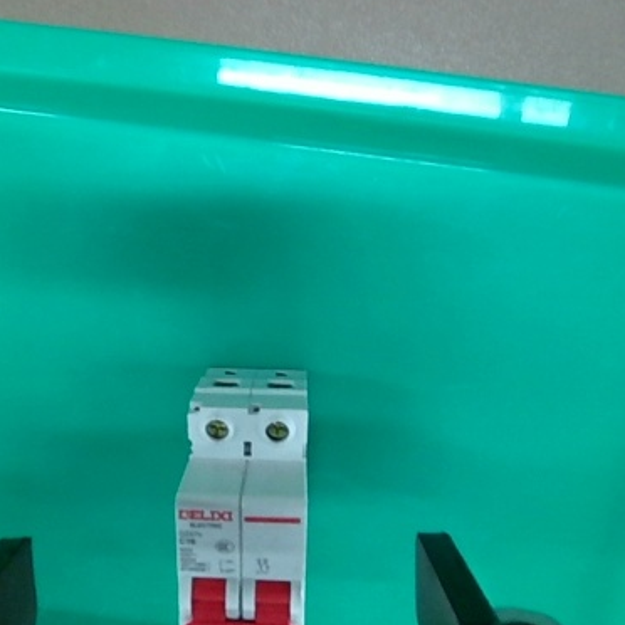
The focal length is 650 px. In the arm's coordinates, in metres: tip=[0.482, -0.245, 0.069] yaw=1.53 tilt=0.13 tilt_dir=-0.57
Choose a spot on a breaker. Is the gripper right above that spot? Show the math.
Breaker: pixel (244, 509)
Spot straight below the gripper: (228, 527)
Offset right in the picture: about 0.004 m
Offset up in the picture: about 0.004 m
Picture right, in the arm's axes = (cos(yaw), sin(yaw)) = (cos(1.53), sin(1.53)) = (0.041, 0.999)
Picture up, in the arm's axes = (-sin(yaw), cos(yaw)) = (-0.999, 0.041)
Move = offset right * picture right + offset up * picture up = 0.004 * (0.041, 0.999) + 0.004 * (-0.999, 0.041) = (-0.004, 0.004) m
Goal = tip + move = (0.482, -0.245) + (-0.004, 0.004) = (0.478, -0.241) m
Length of the move = sqrt((-0.004)^2 + 0.004^2) = 0.006 m
Lined up (within 0.02 m)? 0.006 < 0.02, so yes
